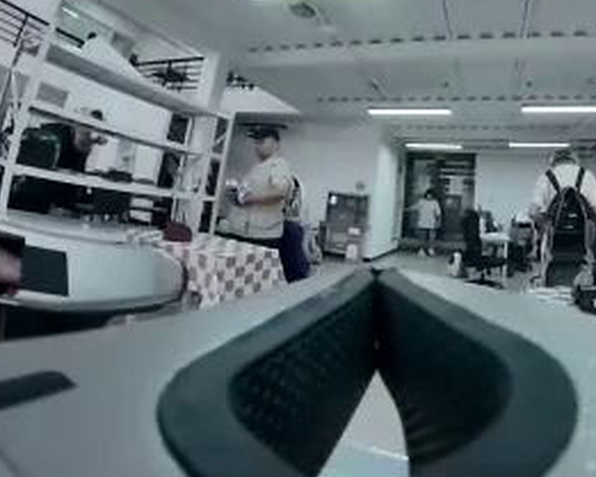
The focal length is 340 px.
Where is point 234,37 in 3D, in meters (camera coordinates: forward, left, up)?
(3.634, 0.861, 2.286)

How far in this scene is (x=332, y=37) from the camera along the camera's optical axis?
3232 millimetres

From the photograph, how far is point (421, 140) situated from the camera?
4.793 metres

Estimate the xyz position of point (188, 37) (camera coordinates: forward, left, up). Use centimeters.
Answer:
(338.0, 132.4, 209.9)

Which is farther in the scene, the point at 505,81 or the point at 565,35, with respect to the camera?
the point at 505,81

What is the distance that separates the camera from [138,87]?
287.1 cm

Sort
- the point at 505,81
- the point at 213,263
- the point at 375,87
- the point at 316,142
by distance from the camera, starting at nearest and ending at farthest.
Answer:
1. the point at 213,263
2. the point at 505,81
3. the point at 375,87
4. the point at 316,142

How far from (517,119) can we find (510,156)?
29.01 inches

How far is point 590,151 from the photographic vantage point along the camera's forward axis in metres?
4.232

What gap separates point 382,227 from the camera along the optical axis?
5.728m

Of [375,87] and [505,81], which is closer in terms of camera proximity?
[505,81]

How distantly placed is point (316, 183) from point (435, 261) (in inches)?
94.52

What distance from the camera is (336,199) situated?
585.9cm

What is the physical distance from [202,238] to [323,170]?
3654mm

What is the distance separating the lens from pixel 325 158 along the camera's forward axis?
18.725 ft

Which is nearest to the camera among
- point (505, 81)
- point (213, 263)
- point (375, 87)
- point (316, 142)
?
point (213, 263)

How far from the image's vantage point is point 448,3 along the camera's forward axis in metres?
2.165

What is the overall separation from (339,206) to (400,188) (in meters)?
1.108

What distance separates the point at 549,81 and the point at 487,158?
1.684 metres

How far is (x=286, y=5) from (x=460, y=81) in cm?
244.0

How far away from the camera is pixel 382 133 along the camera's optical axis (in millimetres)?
5247

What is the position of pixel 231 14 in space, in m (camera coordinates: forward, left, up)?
(3.061, 0.792, 2.210)
